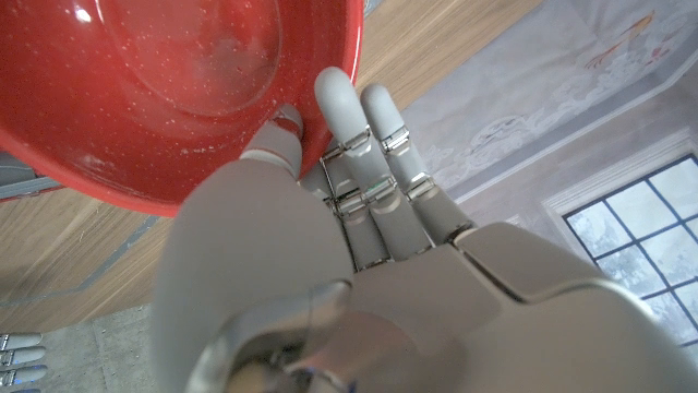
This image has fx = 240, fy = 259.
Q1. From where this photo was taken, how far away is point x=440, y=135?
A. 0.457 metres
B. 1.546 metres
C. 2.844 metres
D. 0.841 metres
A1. A

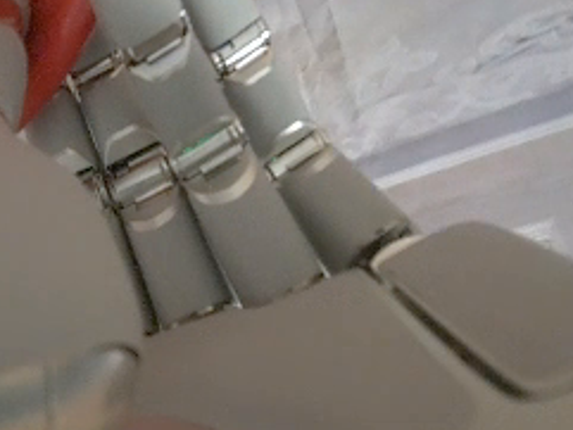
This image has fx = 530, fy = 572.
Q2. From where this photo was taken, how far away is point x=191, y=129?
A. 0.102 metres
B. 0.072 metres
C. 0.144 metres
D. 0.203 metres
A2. A

